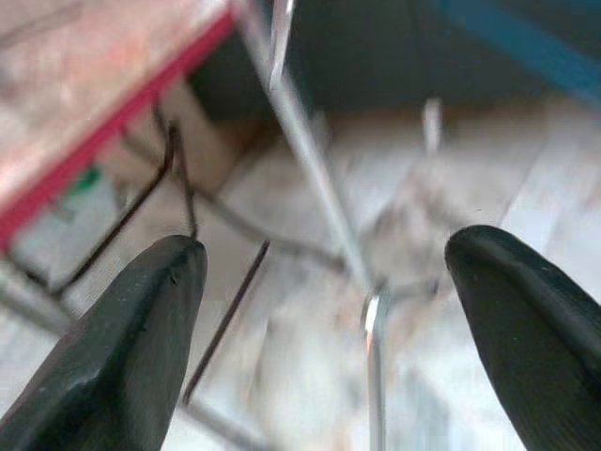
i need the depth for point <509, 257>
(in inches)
3.1 inches

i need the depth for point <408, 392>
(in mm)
764 millimetres

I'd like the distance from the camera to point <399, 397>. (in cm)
76.3 centimetres

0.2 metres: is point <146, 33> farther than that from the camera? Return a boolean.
true

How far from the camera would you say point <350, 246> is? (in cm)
46.6 centimetres

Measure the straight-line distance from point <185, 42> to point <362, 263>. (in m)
0.321 metres

